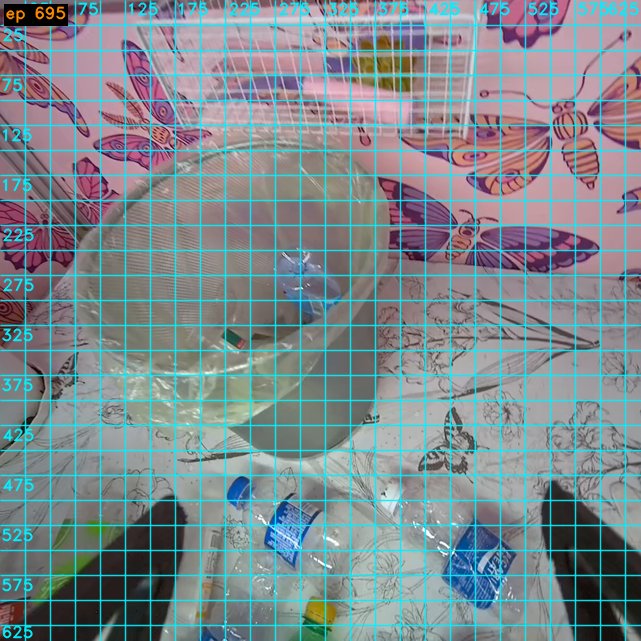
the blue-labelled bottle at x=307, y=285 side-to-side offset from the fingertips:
left 6.6 cm
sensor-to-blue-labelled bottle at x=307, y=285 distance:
42.4 cm
